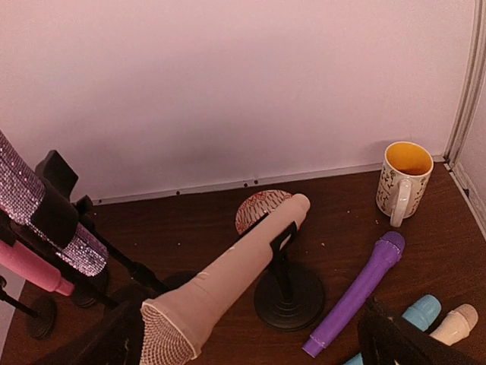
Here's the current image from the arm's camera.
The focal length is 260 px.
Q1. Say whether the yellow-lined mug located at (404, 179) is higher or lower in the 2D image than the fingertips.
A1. higher

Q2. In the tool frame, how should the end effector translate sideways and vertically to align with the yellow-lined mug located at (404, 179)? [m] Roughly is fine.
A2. right by 0.24 m / down by 0.05 m

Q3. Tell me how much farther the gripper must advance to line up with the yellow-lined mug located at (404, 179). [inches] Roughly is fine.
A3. 10 in

